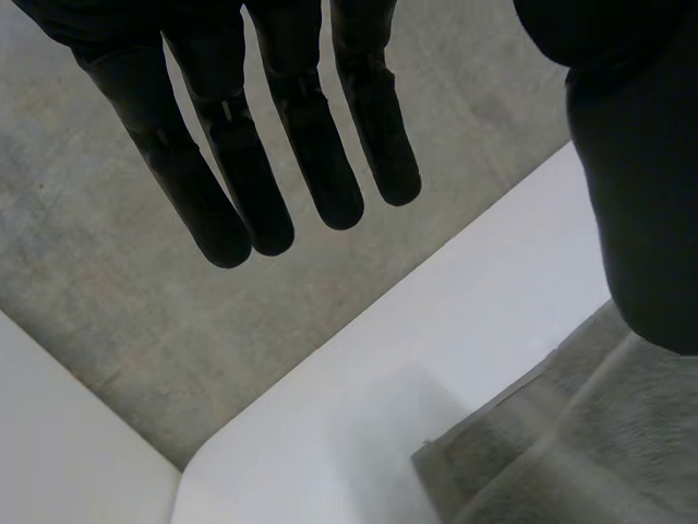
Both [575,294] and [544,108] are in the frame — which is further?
[544,108]

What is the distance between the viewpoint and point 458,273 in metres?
0.481

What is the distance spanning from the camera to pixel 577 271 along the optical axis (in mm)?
355

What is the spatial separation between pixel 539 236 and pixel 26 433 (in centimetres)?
51.7

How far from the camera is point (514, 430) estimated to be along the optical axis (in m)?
0.270

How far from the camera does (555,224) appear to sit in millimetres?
436

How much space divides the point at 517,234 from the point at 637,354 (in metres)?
0.240

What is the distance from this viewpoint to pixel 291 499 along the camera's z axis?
35.1 cm

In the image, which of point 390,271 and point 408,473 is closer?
point 408,473

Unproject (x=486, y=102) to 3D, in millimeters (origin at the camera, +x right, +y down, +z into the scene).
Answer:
(178, -213, 554)

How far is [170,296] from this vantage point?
50.4 centimetres

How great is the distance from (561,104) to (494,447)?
49.6 centimetres

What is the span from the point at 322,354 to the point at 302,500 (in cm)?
20.8

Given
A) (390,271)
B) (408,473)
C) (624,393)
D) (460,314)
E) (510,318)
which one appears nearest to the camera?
(624,393)

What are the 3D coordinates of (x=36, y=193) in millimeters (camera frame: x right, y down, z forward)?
(-335, -77, 453)

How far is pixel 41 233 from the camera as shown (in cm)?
46.1

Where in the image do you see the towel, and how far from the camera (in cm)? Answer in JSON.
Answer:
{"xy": [567, 448], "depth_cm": 23.3}

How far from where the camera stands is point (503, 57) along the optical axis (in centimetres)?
54.8
